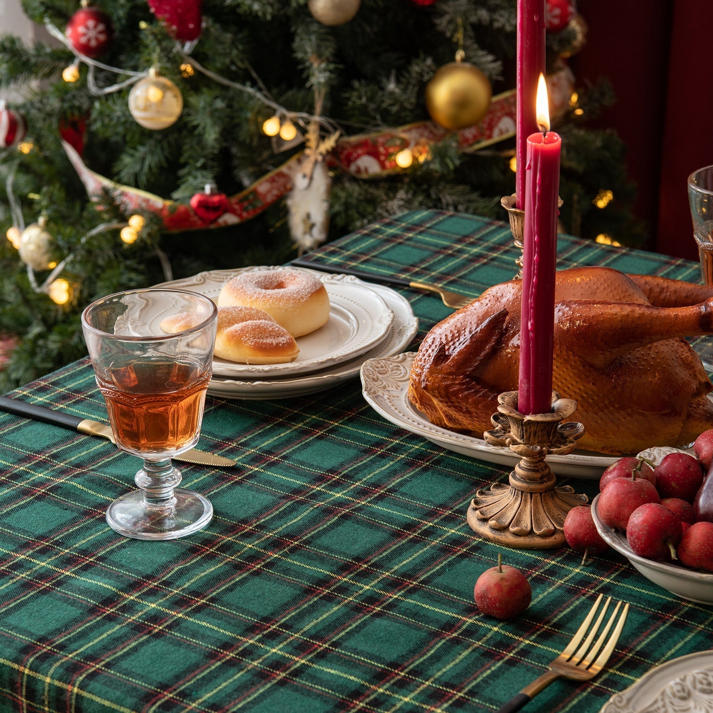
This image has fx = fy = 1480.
the gold fork at [391, 280] or the clear wine glass at [155, 400] in front: the clear wine glass
length (the brass candle holder at [530, 477]): 102 mm
the clear wine glass at [155, 400] size along longest axis: 161 mm
straight-line distance the clear wine glass at [155, 400] to the gold fork at [391, 280]: 440 mm
the brass candle holder at [530, 477]_width: 69 mm
